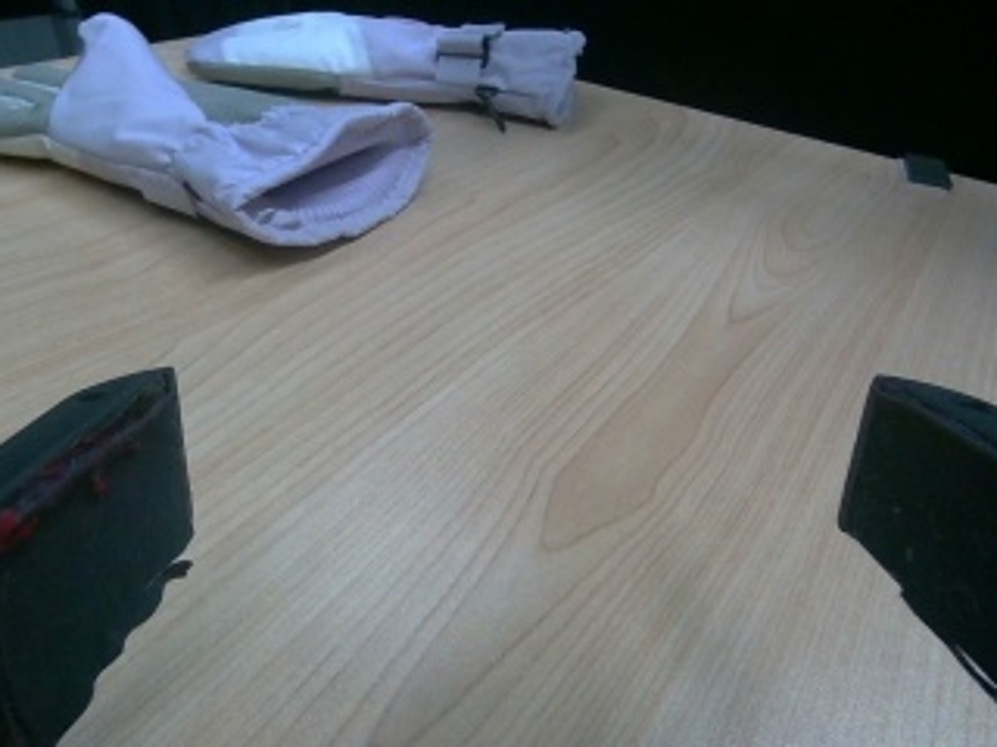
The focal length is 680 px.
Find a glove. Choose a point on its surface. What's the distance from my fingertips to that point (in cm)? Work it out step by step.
Where the fingertips would meet: pixel (513, 412), depth ~ 11.2 cm
Glove: pixel (353, 54), depth ~ 39.6 cm
Ahead = object depth - fingertip depth = 39.6 - 11.2 = 28.4 cm
Right of the fingertips ~ -6.7 cm
Down from the fingertips ~ -19.4 cm
Straight-line distance = sqrt(ahead**2 + right**2 + down**2) = sqrt(28.4**2 + (-6.7)**2 + (-19.4)**2) = 35.0 cm
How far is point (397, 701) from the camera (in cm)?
12.6
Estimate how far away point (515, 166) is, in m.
0.346
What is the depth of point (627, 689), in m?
0.130
